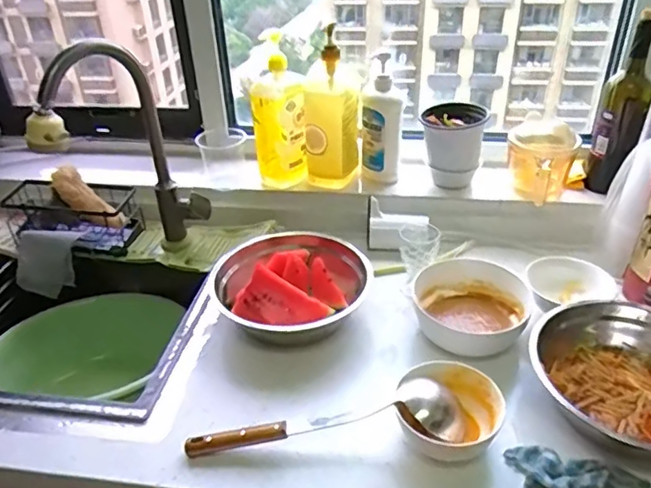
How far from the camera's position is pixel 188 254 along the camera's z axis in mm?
1066

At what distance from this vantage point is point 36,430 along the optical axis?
0.742 metres

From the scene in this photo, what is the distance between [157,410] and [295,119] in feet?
1.866

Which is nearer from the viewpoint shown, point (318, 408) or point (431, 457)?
point (431, 457)

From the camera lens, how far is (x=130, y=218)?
1070 mm

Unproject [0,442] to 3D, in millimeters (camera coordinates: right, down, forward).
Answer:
(-428, 262, 732)

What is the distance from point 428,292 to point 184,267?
0.441 meters

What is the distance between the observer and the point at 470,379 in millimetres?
707

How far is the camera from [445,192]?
3.655ft

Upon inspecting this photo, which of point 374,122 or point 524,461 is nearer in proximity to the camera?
point 524,461

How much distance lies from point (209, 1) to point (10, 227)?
57.9 cm

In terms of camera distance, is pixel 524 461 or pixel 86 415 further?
pixel 86 415

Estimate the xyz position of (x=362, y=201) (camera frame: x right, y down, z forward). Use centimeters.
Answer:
(6.9, -8.0, 104.4)

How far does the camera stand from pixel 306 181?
1122 millimetres

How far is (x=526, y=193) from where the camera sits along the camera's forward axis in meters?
1.016

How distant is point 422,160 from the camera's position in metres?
1.107

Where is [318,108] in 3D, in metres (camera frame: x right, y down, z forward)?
(-0.012, -0.247, 1.009)

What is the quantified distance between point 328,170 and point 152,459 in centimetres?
60.5

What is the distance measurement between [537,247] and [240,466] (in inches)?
26.01

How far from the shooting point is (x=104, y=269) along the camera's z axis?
1079 mm

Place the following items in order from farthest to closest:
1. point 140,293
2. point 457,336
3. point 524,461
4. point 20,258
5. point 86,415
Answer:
point 140,293 → point 20,258 → point 457,336 → point 86,415 → point 524,461

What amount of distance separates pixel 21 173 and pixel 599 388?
1.175 m

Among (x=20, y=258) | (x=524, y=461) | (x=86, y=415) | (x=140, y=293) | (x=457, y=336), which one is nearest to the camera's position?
(x=524, y=461)
